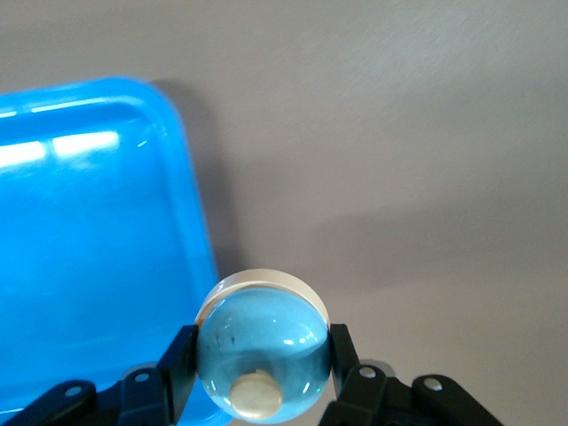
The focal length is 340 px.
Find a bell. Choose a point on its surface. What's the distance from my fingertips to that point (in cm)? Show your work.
Where the fingertips would meet: at (263, 339), depth ≈ 16.4 cm
Bell: at (262, 347), depth ≈ 12.8 cm
Ahead = object depth - fingertip depth = 12.8 - 16.4 = -3.6 cm
Right of the fingertips ≈ 0.2 cm
Down from the fingertips ≈ -1.0 cm
Total distance = sqrt(ahead^2 + right^2 + down^2) = sqrt((-3.6)^2 + 0.2^2 + (-1.0)^2) = 3.7 cm
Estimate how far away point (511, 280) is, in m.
0.273
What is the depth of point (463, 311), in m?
0.280
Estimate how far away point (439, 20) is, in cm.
22.3
